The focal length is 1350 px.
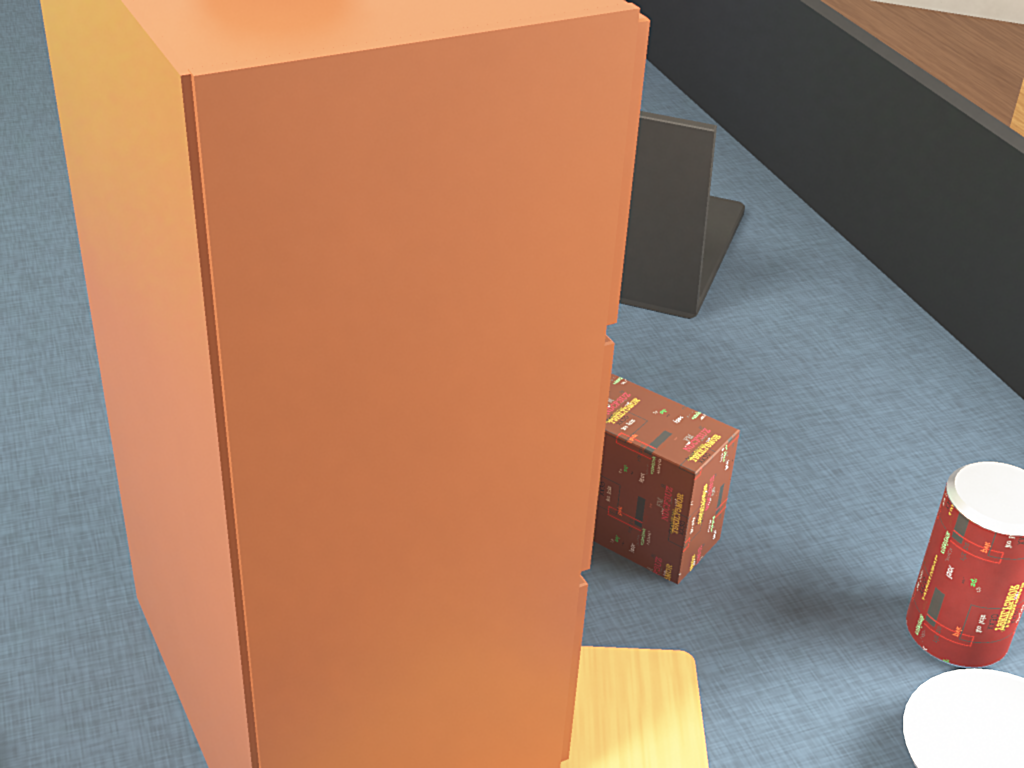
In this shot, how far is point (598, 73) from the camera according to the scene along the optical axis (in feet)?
1.667

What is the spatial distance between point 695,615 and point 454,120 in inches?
19.25

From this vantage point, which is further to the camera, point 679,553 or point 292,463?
point 679,553

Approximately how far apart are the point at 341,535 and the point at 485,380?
3.58 inches

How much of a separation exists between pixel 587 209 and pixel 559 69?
0.212ft

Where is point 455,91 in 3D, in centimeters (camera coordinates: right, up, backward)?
(-2.0, 10.5, -48.2)

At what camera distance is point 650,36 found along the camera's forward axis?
5.353 feet

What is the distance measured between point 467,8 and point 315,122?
0.077m

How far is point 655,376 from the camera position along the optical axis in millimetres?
1105

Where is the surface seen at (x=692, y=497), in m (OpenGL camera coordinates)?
(0.116, -0.073, -0.863)

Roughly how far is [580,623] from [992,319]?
58.0 centimetres

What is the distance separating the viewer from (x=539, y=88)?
1.637ft

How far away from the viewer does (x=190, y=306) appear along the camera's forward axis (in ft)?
1.660

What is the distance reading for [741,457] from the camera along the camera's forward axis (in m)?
1.024

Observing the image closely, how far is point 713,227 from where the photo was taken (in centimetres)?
129.0

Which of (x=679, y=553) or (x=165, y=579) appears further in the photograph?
(x=679, y=553)

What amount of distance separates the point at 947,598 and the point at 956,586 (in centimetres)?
1.3

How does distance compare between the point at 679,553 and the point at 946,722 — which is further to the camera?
the point at 679,553

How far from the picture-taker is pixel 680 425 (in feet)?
2.921

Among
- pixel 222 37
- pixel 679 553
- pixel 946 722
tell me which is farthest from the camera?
pixel 679 553

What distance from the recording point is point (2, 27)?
64.53 inches

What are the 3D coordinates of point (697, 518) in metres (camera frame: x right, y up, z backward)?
(0.122, -0.089, -0.888)

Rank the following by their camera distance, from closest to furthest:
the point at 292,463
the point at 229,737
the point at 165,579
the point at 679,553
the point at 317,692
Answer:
the point at 292,463
the point at 317,692
the point at 229,737
the point at 165,579
the point at 679,553
